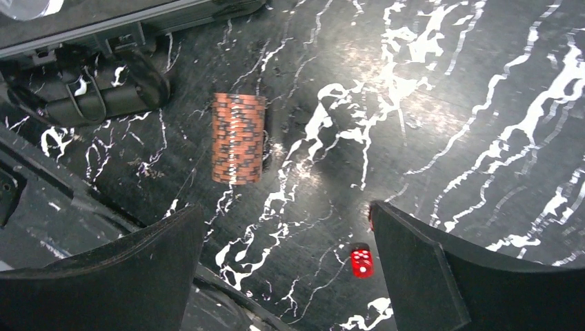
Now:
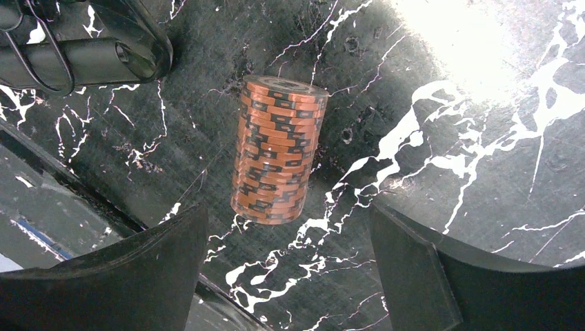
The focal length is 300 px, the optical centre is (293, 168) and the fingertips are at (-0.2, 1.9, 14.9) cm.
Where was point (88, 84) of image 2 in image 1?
[114, 116]
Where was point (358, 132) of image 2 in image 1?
[291, 124]
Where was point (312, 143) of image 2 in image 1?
[258, 126]
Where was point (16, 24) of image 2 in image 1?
[77, 80]
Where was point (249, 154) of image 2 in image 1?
[220, 136]
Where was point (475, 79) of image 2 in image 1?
[351, 80]
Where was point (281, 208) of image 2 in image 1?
[244, 172]
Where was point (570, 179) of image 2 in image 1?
[425, 132]
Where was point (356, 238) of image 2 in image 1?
[305, 202]
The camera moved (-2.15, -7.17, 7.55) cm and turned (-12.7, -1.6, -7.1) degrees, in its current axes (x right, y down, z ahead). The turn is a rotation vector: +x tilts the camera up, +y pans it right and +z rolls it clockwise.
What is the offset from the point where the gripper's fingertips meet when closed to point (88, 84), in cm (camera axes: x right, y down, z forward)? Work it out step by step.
In image 1: (114, 116)
Lens distortion: small
With the camera's turn undone = (114, 116) rotated by (12.7, 1.6, 7.1) degrees = (125, 22)
Parallax in y = 22 - 84 = -62 px
Pixels from centre = 22 - 168 = -146 px
Depth = (focal length * move down - pixels from centre * move ahead) / parallax = (300 * (-7.17) - (-146) * 7.55) / (-62) = (-2151 - (-1102.3)) / (-62) = -1048.7 / (-62) = 16.9 cm
Right of the camera: about -11.7 cm
Down from the camera: about -4.8 cm
Offset = (right, down, depth) - fingertips = (-11.7, -4.8, 16.9) - (-0.2, 1.9, 14.9) = (-11.5, -6.7, 2.0) cm
Between the fingers? no
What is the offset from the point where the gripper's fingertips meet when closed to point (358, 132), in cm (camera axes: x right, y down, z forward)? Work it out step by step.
In image 1: (291, 124)
Lens distortion: small
With the camera's turn undone = (291, 124) rotated by (12.7, 1.6, 7.1) degrees = (310, 53)
Parallax in y = 53 - 132 = -79 px
Pixels from centre = 53 - 168 = -115 px
Depth = (focal length * move down - pixels from centre * move ahead) / parallax = (300 * (-7.17) - (-115) * 7.55) / (-79) = (-2151 - (-868.25)) / (-79) = -1282.75 / (-79) = 16.2 cm
Right of the camera = (x - centre x) * depth / focal length = (358 - 293) * 16.2 / 300 = 3.5 cm
Down from the camera = (y - centre y) * depth / focal length = (132 - 168) * 16.2 / 300 = -1.9 cm
Offset = (right, down, depth) - fingertips = (3.5, -1.9, 16.2) - (-0.2, 1.9, 14.9) = (3.7, -3.8, 1.3) cm
Between the fingers? no
